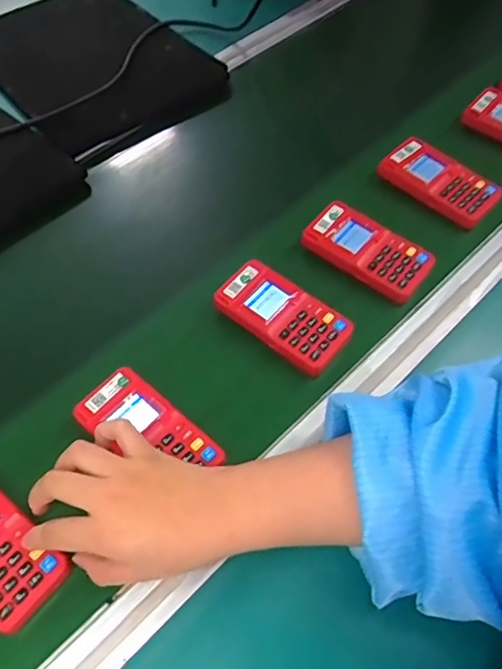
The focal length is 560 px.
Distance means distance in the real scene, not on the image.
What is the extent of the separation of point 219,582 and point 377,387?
0.213 metres

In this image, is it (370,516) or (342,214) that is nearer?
(370,516)

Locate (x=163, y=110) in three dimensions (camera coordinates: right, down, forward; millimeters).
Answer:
(-108, -276, 700)

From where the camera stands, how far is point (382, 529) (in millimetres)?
354

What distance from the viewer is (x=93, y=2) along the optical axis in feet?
2.841

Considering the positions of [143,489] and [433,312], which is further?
[433,312]

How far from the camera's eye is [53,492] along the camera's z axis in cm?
36.8

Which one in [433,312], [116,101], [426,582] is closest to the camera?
[426,582]

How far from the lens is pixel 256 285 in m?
0.529

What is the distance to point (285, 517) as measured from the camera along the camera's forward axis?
364 mm

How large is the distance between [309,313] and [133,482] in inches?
8.95

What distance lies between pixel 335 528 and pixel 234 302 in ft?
0.750

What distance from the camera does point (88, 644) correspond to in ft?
1.258

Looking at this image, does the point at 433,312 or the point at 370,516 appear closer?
the point at 370,516

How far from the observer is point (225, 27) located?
817mm

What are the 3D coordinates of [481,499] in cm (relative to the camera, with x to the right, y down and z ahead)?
(13.8, 9.9, 33.7)

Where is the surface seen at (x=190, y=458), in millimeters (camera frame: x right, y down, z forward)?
(-47, 98, 437)

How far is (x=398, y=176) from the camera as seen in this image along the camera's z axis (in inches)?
24.86

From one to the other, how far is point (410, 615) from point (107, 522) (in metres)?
0.212

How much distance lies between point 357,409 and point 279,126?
1.692 ft

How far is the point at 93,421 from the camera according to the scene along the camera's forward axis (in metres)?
0.451

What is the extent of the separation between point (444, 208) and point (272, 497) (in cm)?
38.9

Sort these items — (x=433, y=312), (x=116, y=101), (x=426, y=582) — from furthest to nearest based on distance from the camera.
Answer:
(x=116, y=101) > (x=433, y=312) > (x=426, y=582)
